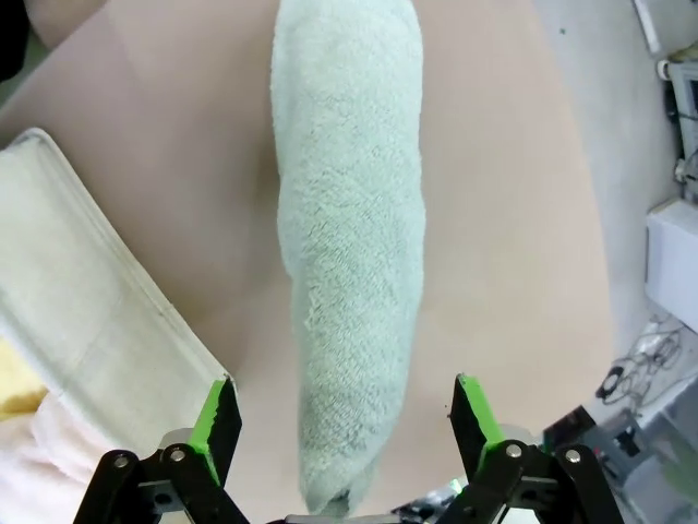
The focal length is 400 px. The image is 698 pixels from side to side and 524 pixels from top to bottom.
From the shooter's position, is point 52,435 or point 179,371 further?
point 179,371

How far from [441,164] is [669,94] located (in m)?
1.818

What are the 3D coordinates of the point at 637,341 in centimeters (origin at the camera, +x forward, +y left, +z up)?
(182.5, -165.0, -40.4)

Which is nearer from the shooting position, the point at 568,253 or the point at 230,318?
the point at 230,318

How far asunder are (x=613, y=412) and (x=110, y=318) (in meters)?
2.807

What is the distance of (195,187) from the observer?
0.821 ft

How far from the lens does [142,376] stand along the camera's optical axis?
8.04 inches

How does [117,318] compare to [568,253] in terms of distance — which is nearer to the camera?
[117,318]

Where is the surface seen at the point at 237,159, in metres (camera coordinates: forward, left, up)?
(0.248, 0.074, 0.073)

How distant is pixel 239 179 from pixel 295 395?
19.5 centimetres

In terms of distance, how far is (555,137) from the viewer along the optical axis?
277 millimetres

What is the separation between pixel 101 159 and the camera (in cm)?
22.8

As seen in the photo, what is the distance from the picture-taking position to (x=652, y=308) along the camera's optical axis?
68.49 inches

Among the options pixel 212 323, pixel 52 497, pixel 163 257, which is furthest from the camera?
pixel 212 323

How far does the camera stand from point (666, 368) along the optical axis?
2.062 metres

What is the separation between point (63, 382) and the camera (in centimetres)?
14.4

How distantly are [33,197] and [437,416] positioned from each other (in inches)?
15.62

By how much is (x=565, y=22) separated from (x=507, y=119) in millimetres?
1296

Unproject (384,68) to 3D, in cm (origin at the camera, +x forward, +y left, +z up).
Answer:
(16.0, -1.5, 9.0)

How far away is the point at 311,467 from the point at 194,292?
21.6 cm

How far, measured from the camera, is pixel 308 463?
0.324 feet

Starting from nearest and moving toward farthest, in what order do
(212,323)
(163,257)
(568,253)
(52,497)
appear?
1. (52,497)
2. (163,257)
3. (212,323)
4. (568,253)

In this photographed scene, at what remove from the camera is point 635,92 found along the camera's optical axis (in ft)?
3.963
